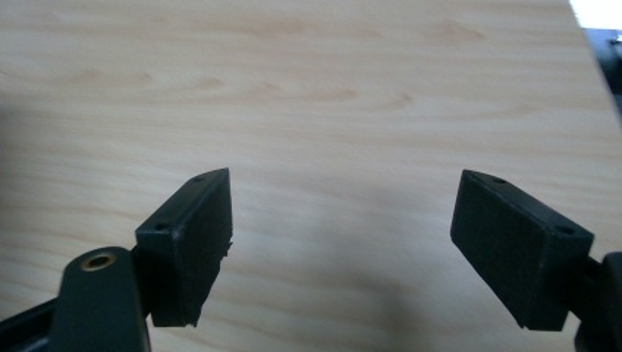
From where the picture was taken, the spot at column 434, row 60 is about 20 cm away.
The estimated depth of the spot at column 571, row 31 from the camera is 20 cm.
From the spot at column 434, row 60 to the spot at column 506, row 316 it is 15 cm.
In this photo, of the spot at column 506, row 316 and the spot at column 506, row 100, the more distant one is the spot at column 506, row 100.
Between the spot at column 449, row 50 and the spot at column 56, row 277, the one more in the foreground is the spot at column 56, row 277.
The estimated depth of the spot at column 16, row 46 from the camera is 24 cm.
